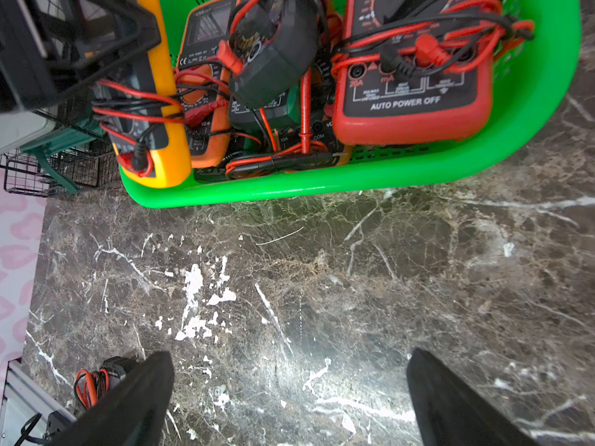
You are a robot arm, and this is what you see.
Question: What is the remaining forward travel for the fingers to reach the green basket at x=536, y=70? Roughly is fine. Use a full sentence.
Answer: For the fingertips to be even with the green basket at x=536, y=70, the arm must advance 9 cm.

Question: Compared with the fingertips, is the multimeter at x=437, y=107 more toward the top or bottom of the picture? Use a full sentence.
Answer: The multimeter at x=437, y=107 is nearer the top of the picture than the fingertips.

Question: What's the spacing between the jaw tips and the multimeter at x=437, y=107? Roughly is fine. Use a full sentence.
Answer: The distance separating the multimeter at x=437, y=107 from the fingertips is 14 cm.

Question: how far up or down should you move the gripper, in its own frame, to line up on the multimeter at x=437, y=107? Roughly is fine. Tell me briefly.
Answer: You'd move 8 cm up.

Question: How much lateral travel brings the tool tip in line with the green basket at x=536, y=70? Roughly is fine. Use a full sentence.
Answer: The off-center distance of the green basket at x=536, y=70 from the gripper centerline is 13 cm right.

